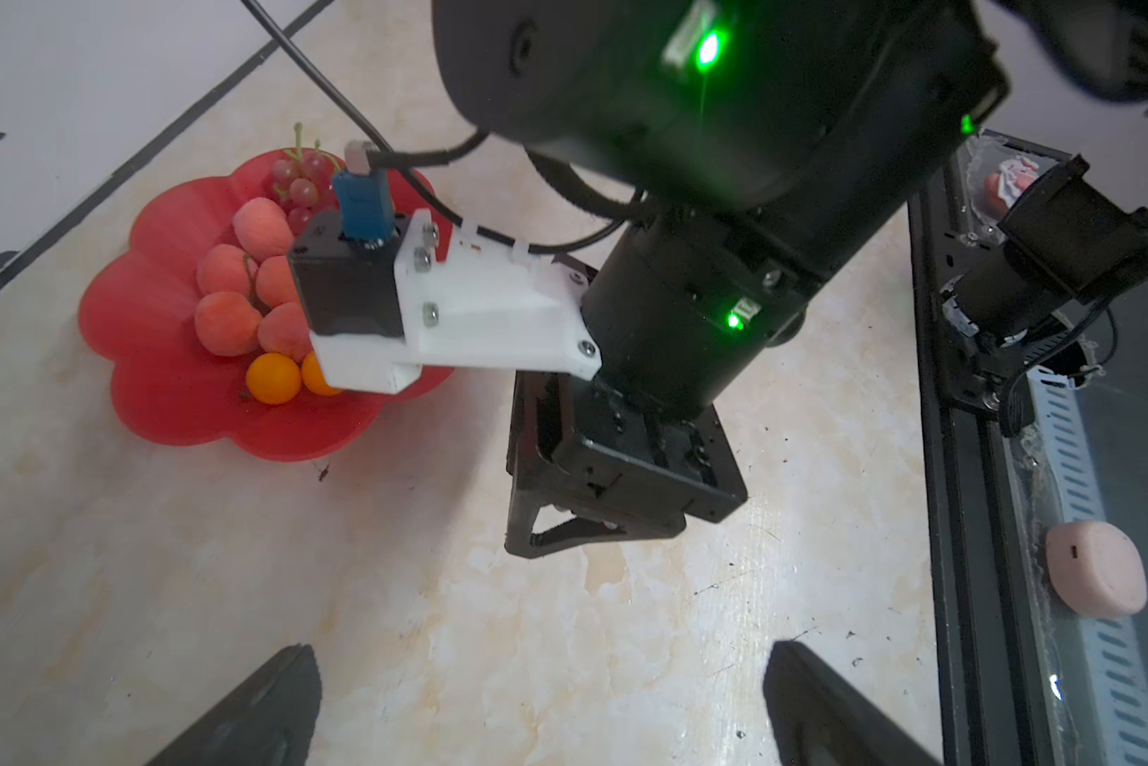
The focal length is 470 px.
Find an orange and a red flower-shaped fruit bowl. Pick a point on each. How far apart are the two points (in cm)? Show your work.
Orange: at (274, 375), depth: about 31.1 cm
Red flower-shaped fruit bowl: at (180, 398), depth: about 29.9 cm
Offset across the image: about 5.5 cm
Depth offset = 31.1 - 29.9 = 1.2 cm
Distance = sqrt(offset across the image^2 + depth offset^2) = sqrt(5.5^2 + 1.2^2) = 5.6 cm
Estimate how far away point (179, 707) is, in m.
0.25
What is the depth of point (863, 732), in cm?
6.7
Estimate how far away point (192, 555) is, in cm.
28.6
